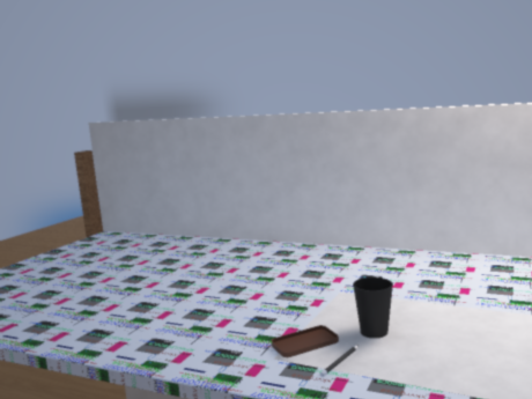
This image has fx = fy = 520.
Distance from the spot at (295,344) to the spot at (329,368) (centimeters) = 12cm
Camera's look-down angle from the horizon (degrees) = 11 degrees
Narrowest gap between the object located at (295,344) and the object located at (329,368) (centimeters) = 4cm
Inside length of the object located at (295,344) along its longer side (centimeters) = 12cm
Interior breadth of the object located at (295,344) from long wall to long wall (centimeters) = 7cm
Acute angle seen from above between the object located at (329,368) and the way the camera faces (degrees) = 41 degrees
